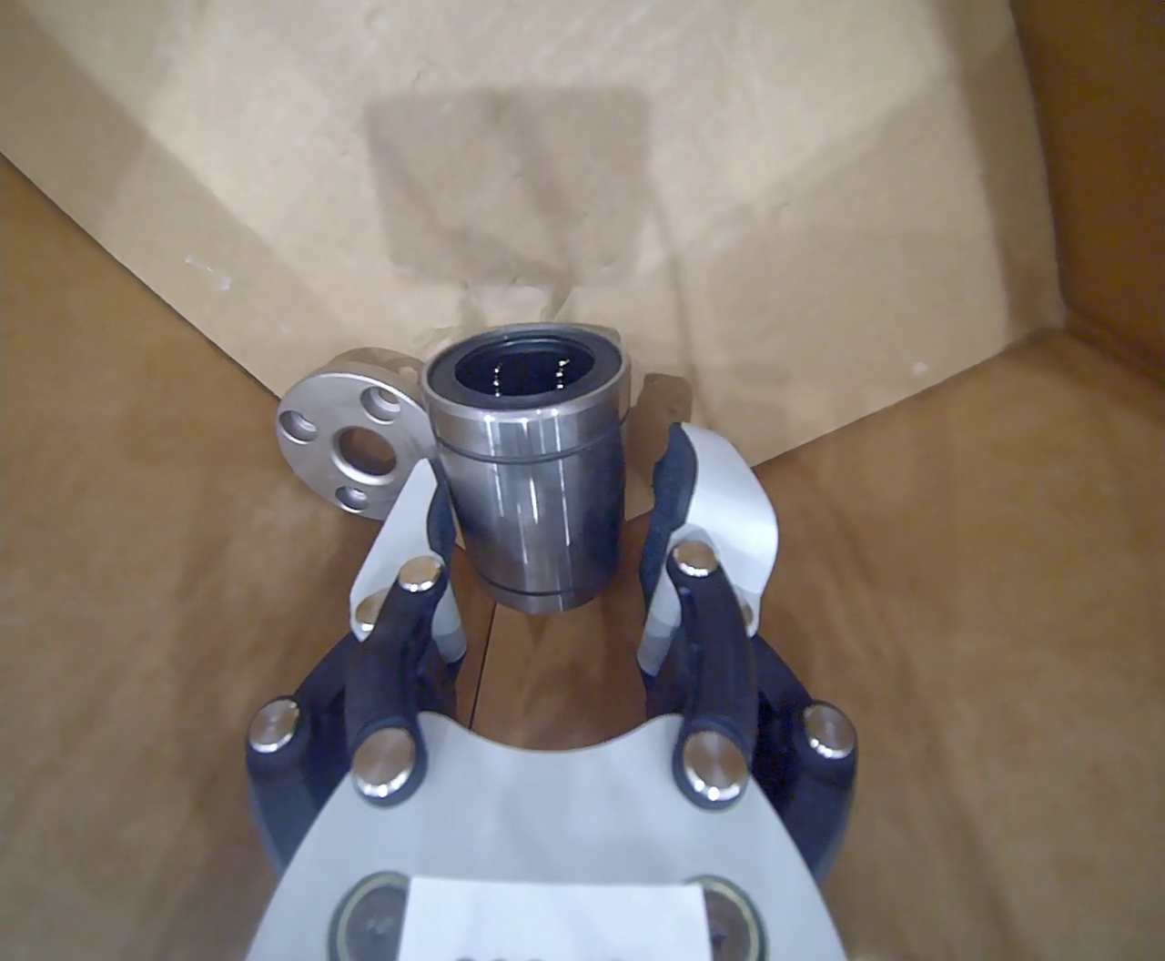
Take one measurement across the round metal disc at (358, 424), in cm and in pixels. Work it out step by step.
Physical size ≈ 5.4 cm
Endpoints: (309, 487), (412, 358)
Size in the image = √((412 - 309)² + (487 - 358)²) = 165 px
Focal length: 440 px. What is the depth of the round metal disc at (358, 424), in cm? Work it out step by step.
Distance from the camera = focal length × physical size / size in the image = 440 × 5.4 / 165 = 14.4 cm
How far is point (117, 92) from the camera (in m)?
0.095
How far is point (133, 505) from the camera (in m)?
0.104
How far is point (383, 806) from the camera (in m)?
0.054
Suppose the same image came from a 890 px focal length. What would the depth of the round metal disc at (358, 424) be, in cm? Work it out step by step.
Distance from the camera = focal length × physical size / size in the image = 890 × 5.4 / 165 = 29.1 cm
